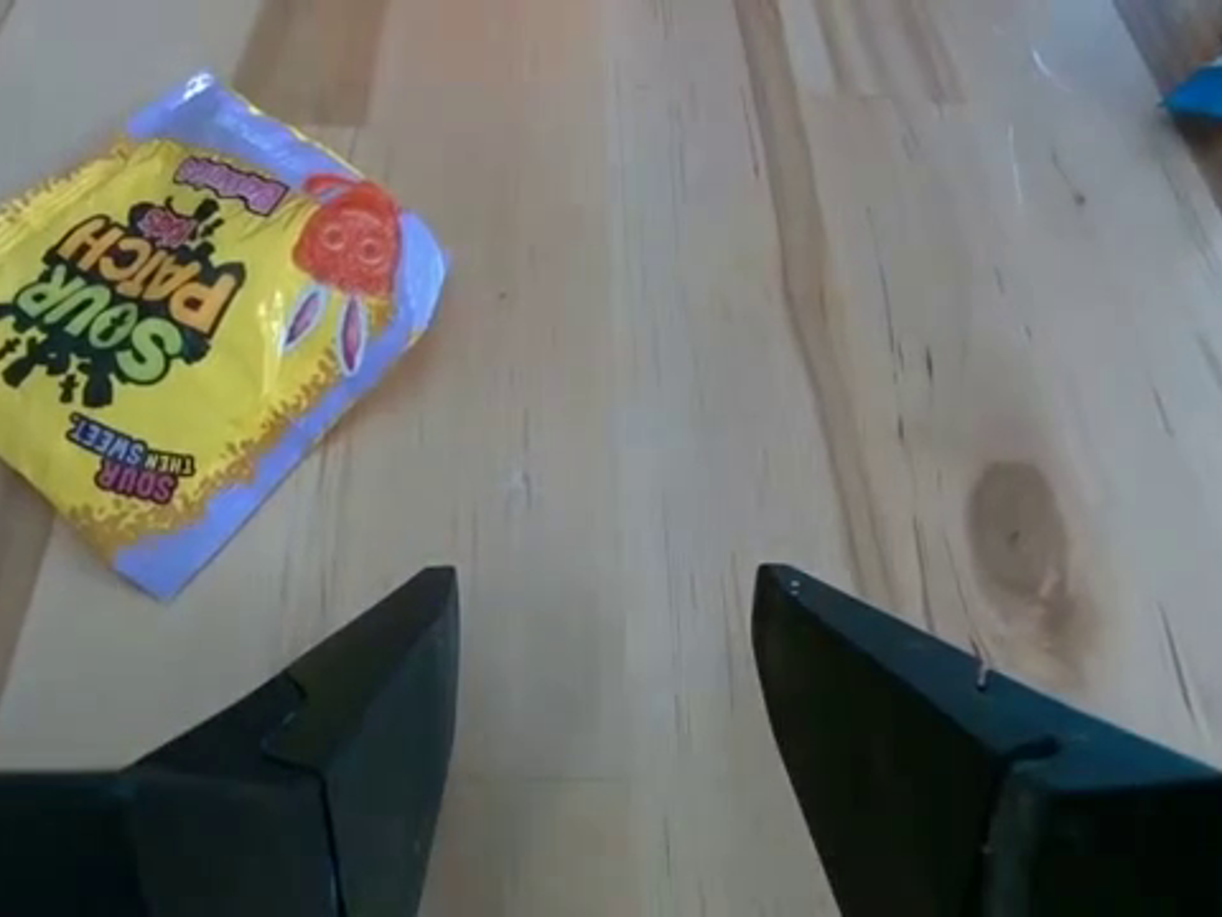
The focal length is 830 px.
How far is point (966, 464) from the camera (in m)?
0.141
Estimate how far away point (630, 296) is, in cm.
15.4
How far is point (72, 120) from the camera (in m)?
0.167
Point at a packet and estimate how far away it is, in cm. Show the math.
Location: (164, 314)
Opposite edges: (3, 456), (304, 135)
Size in pixels = √((304 − 3)² + (456 − 135)²) = 440 px
Real size ≈ 7.2 cm
Distance = focal length × real size ÷ size in pixels = 830 × 7.2 ÷ 440 = 13.6 cm
